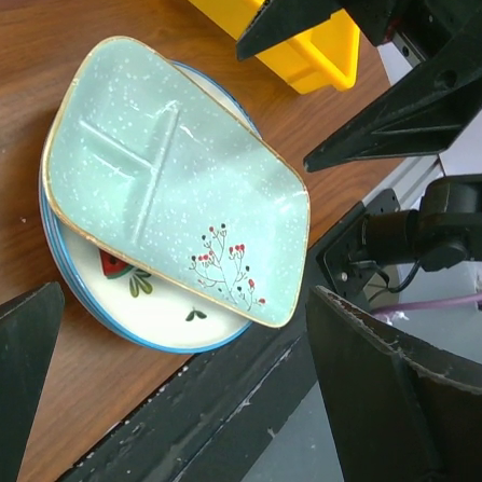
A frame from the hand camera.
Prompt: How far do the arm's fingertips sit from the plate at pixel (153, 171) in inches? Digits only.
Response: 5.4

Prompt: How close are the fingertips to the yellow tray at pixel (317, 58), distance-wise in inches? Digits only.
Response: 13.6

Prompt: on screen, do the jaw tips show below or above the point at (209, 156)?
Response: below

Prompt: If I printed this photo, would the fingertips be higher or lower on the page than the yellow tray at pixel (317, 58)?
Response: lower

